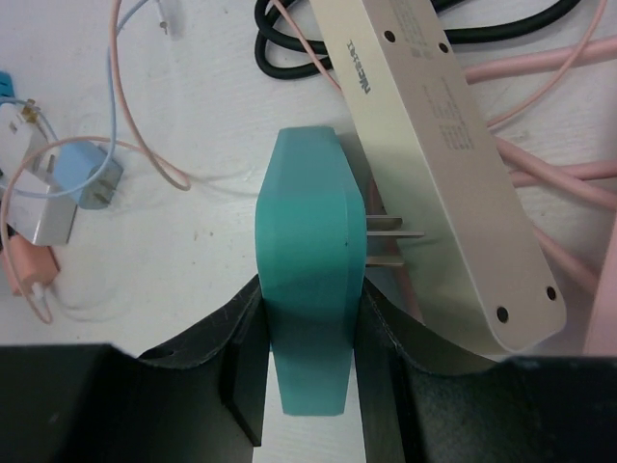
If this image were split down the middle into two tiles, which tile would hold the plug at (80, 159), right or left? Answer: left
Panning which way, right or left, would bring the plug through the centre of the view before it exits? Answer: left
